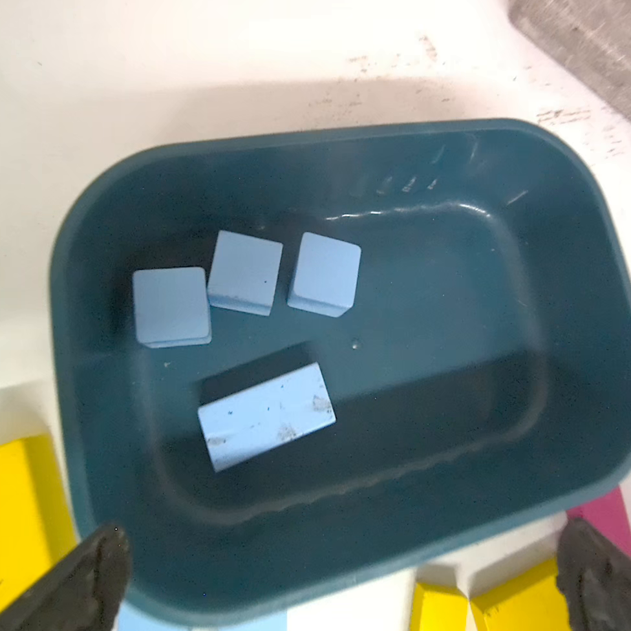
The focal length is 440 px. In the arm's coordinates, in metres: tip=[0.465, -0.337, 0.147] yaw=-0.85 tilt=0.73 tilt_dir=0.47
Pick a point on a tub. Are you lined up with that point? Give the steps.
Tub: pixel (437, 332)
Going straight down, the gripper lands at: (289, 466)
Error right in the image ~ 0.082 m
Error up in the image ~ 0.066 m
Image right, in the arm's axes = (cos(yaw), sin(yaw)) = (cos(-0.85), sin(-0.85)) = (0.660, -0.751)
Image up, in the arm's axes = (-sin(yaw), cos(yaw)) = (0.751, 0.660)
Move = error right * image right + error up * image up = 0.082 * (0.660, -0.751) + 0.066 * (0.751, 0.660) = (0.104, -0.018) m
Goal = tip + move = (0.465, -0.337) + (0.104, -0.018) = (0.569, -0.355) m
Distance to move = sqrt(0.104**2 + (-0.018)**2) = 0.106 m
Lined up (within 0.02 m)? 0.106 >= 0.02, so no
